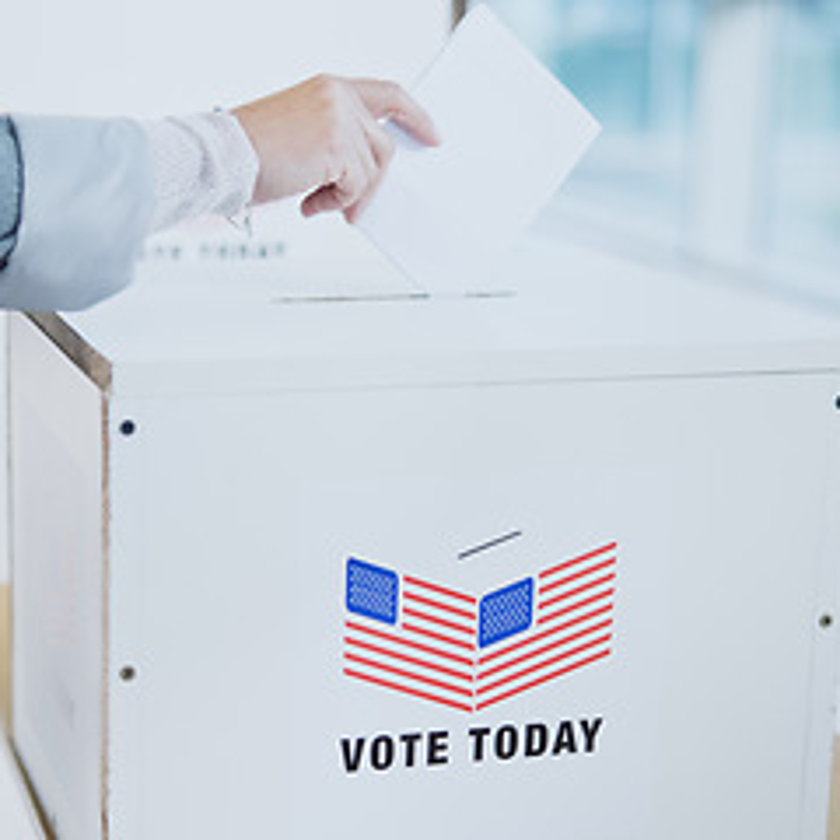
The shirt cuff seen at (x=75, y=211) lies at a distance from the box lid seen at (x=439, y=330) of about 0.3 m.
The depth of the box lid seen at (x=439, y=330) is 1.7 m.
